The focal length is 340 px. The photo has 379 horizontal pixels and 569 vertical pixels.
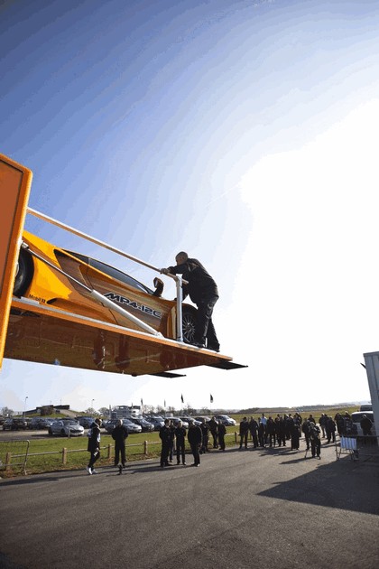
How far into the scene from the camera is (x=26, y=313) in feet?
10.4

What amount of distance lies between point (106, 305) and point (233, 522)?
3863 millimetres

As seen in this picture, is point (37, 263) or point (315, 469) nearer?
point (37, 263)

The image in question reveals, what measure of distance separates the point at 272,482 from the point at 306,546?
4.19 metres

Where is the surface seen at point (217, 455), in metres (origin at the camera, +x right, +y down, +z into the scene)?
(1.20, 7.23, 14.55)

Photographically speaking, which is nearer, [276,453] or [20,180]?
[20,180]

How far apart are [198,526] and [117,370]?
2.54 metres

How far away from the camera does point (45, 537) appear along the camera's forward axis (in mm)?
4684

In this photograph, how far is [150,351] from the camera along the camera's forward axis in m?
4.55

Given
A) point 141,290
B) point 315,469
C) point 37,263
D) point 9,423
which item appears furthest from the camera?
point 9,423

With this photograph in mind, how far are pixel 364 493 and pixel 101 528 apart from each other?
530cm

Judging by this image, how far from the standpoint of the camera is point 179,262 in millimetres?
5680

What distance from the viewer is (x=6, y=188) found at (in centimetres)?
238

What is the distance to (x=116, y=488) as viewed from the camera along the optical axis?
8055 mm

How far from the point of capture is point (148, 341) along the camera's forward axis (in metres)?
4.09

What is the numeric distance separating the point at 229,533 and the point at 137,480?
5200mm

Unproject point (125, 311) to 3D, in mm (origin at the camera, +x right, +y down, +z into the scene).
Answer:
(-788, 330, 4266)

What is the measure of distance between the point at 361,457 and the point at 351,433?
5.02 metres

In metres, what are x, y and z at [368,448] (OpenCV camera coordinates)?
(7.01, 6.41, 13.48)

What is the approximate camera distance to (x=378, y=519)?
5273 mm

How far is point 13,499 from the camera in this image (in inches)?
286

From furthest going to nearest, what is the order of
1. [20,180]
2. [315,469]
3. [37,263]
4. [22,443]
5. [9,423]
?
[9,423], [22,443], [315,469], [37,263], [20,180]

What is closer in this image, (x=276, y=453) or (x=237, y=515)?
(x=237, y=515)
